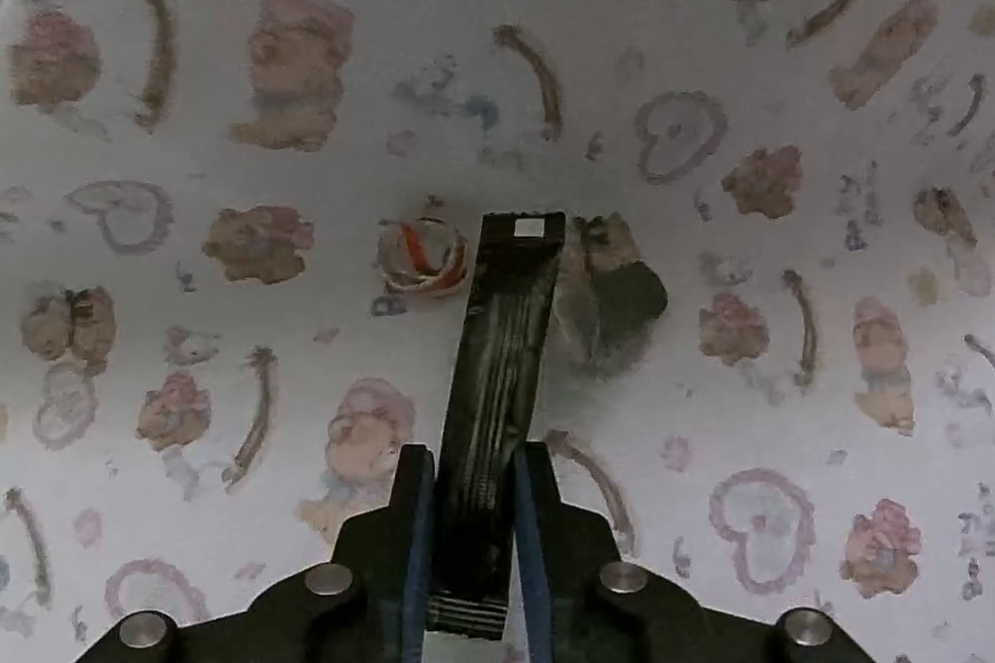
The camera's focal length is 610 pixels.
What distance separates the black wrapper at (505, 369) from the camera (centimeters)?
13.2
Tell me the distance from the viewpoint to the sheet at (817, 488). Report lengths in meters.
0.150
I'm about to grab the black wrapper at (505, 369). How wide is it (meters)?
0.018
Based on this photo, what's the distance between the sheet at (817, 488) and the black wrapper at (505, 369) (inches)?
4.1
